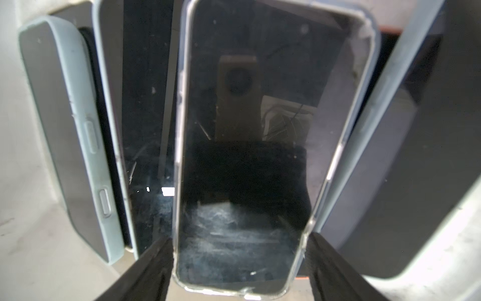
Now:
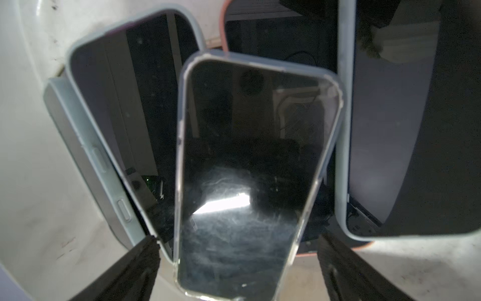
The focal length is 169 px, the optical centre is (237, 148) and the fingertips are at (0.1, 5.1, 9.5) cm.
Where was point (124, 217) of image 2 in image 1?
[103, 211]
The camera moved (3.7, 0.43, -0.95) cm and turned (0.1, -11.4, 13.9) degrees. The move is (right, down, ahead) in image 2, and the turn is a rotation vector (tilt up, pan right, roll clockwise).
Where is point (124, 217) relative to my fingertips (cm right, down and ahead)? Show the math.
Same point in image 1: (103, 211)
Lens distortion: small
Without the rotation = (103, 211) rotated by (-0.1, 11.4, -13.9) degrees = (167, 227)
Disparity in x = 167 − 124 = 43 px
Pixels from centre = 167 − 237 = -70 px
Depth = (focal length × move right − pixels from centre × move ahead) / disparity = (169 × 3.7 − (-70) × (-0.95)) / 43 = (625.3 − 66.5) / 43 = 558.8 / 43 = 13.0 cm
Right of the camera ≈ -8.7 cm
Down from the camera ≈ 5.0 cm
Offset = (right, down, depth) − fingertips = (-8.7, 5.0, 13.0) − (0.1, 5.1, 9.5) = (-8.8, -0.1, 3.5) cm
Would closing now pinch that exact spot? no
